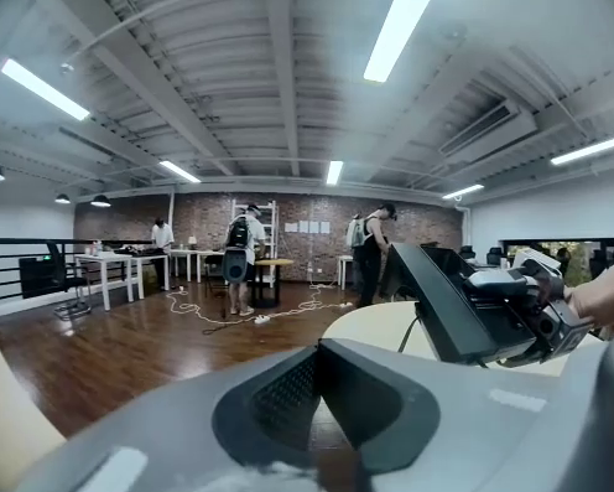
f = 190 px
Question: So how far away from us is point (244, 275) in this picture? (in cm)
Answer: I'd say 230.0cm.

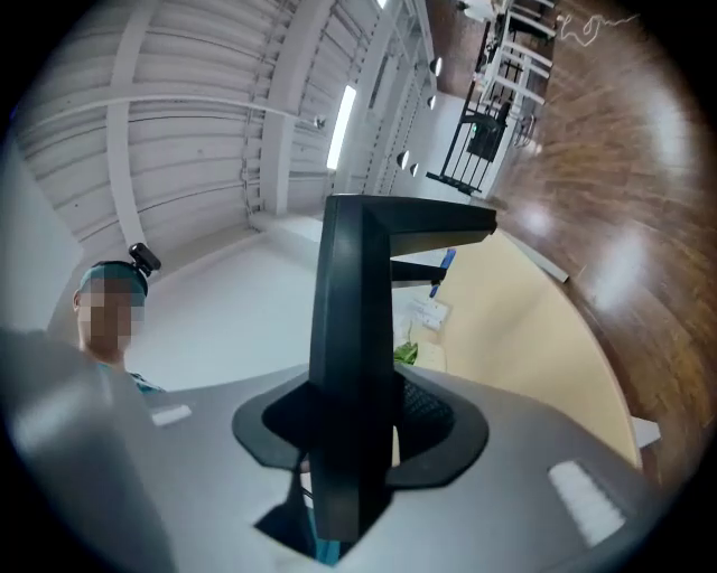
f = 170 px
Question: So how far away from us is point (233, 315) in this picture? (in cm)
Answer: I'd say 104.7cm.

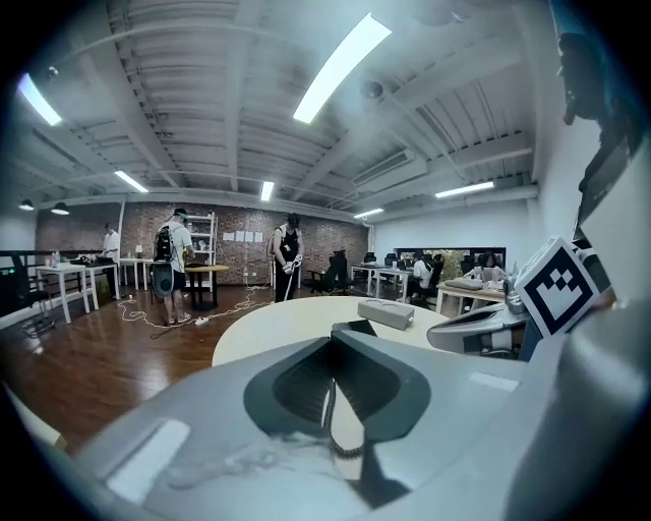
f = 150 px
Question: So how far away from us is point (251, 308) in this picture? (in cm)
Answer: I'd say 257.7cm.

